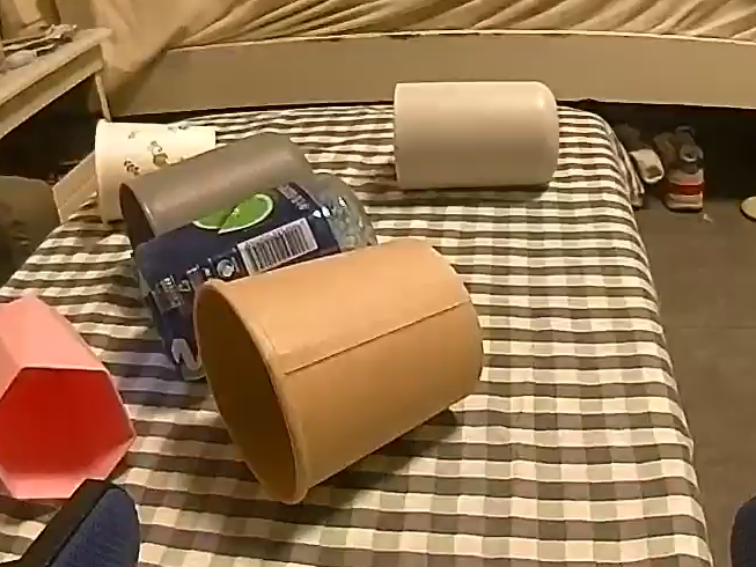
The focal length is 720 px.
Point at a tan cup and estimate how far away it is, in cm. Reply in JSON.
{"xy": [325, 360], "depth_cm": 23.2}
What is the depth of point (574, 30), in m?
1.251
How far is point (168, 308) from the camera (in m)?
0.294
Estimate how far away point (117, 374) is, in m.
0.335
